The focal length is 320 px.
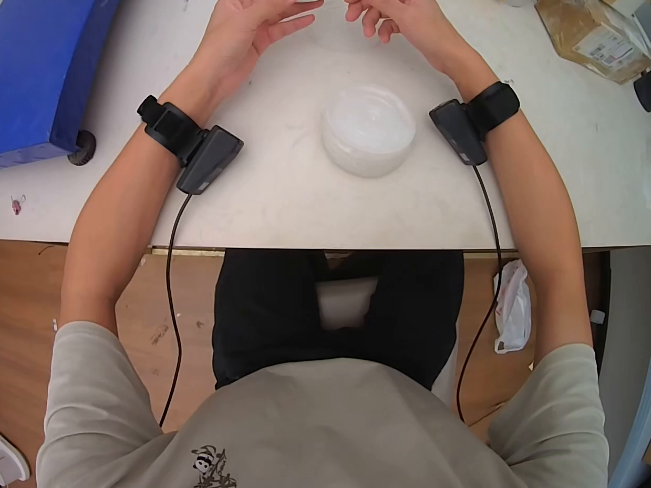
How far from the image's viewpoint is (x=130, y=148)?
242 mm

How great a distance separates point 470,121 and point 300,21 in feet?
0.64

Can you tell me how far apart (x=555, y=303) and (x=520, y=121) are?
0.566 ft

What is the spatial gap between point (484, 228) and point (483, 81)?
0.15m

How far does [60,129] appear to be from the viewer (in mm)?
220

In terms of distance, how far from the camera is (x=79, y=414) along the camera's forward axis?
0.521 feet

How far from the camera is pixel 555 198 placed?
255mm

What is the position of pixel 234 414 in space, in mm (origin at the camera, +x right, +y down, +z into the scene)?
(-91, 186, 303)

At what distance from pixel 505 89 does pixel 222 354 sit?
22.33 inches

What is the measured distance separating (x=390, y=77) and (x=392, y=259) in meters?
0.34

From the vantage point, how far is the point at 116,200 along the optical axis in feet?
0.78

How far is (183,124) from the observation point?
0.25 m

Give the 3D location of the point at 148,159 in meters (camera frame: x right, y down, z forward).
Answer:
(-0.153, -0.074, 0.245)

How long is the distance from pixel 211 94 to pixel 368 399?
1.192 ft

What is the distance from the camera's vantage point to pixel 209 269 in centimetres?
99.1

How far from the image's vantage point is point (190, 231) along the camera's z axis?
0.30 meters

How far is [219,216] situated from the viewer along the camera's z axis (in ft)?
1.00

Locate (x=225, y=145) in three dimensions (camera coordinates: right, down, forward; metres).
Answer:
(-0.089, -0.088, 0.271)
